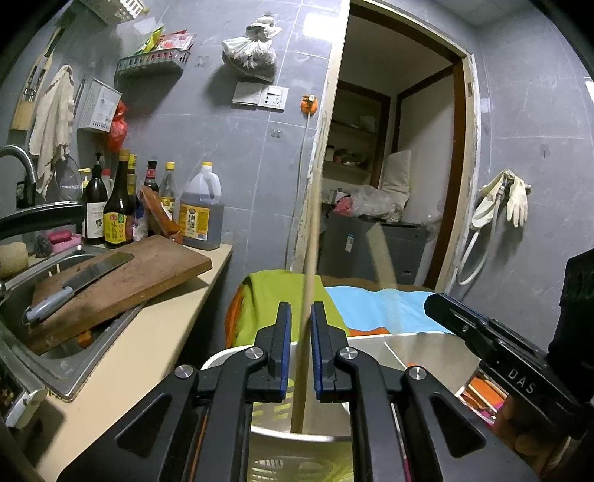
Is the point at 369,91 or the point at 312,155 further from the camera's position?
the point at 369,91

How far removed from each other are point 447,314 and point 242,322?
28.5 cm

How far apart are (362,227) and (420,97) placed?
129.1cm

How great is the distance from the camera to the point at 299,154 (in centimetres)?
68.1

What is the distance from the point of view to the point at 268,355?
7.9 cm

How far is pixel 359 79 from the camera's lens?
1.646 m

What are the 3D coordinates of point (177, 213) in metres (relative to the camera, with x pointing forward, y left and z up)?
(0.655, 0.388, 0.118)

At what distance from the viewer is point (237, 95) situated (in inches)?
23.08

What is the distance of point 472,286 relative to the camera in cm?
84.1

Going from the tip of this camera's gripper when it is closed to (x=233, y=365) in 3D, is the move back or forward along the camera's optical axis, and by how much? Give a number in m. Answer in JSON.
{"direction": "back", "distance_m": 0.060}

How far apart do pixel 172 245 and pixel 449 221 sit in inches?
43.40

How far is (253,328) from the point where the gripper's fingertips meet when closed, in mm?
207

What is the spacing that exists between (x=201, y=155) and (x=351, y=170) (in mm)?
1652

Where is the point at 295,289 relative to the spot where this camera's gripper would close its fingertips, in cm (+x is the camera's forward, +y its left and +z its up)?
(32.6, 0.5, -4.3)

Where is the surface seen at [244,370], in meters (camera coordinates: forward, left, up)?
(0.069, 0.018, -0.041)

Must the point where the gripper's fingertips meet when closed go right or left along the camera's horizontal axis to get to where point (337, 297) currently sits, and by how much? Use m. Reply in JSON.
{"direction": "right", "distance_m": 0.077}

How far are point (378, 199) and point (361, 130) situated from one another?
39.43 inches

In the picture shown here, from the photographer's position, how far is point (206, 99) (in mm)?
581

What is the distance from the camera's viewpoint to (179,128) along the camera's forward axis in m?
0.594

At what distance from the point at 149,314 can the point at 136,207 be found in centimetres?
39.0

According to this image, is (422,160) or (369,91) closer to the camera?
(422,160)

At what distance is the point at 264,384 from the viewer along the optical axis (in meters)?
0.066

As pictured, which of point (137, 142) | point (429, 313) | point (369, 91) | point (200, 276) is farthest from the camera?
point (369, 91)

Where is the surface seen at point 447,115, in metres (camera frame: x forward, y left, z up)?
(1.047, -0.970, 0.876)

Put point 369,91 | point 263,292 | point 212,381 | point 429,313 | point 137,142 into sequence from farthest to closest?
1. point 369,91
2. point 137,142
3. point 263,292
4. point 429,313
5. point 212,381

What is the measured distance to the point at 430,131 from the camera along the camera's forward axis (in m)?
1.256

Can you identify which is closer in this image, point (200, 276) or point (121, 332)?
point (121, 332)
